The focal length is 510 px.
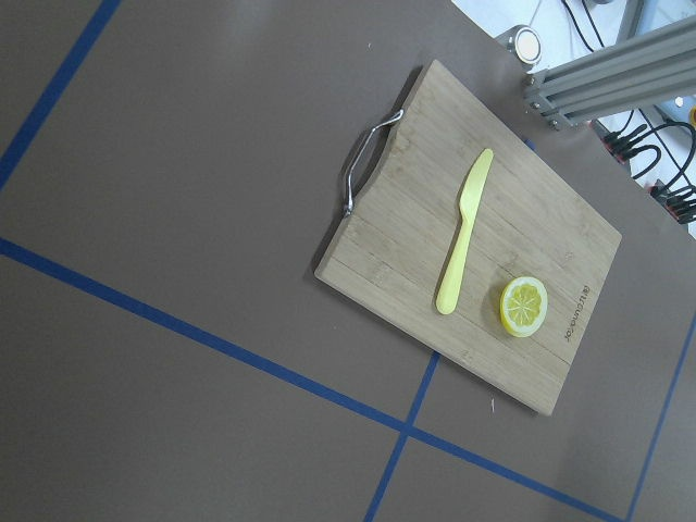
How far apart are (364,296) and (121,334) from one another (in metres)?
0.203

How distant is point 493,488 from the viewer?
55.6 centimetres

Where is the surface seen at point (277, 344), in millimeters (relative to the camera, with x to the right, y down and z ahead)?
(-61, 70, 439)

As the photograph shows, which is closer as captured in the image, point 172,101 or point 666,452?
point 172,101

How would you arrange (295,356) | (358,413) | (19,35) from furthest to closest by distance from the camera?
1. (358,413)
2. (295,356)
3. (19,35)

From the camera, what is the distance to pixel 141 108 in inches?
15.13

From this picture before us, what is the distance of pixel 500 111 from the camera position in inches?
21.28

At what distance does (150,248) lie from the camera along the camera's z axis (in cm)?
39.0

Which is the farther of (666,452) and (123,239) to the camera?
(666,452)

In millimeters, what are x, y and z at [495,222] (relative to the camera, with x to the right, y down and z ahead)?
(153, -43, 526)

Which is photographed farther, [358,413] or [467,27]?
[467,27]

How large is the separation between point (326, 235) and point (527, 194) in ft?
0.775

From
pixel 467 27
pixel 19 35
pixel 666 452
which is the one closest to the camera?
pixel 19 35

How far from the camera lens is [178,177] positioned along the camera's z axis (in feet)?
1.306

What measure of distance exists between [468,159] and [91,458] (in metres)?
0.420

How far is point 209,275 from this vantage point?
1.348ft

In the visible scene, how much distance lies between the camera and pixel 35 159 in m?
0.354

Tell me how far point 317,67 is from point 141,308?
25.2 cm

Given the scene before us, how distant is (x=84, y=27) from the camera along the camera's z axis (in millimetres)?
365

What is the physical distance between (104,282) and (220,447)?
16.3cm

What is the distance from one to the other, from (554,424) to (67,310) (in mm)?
525

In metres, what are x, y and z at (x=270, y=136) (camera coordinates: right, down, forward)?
(-0.067, -0.109, 0.430)

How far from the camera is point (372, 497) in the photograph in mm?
487
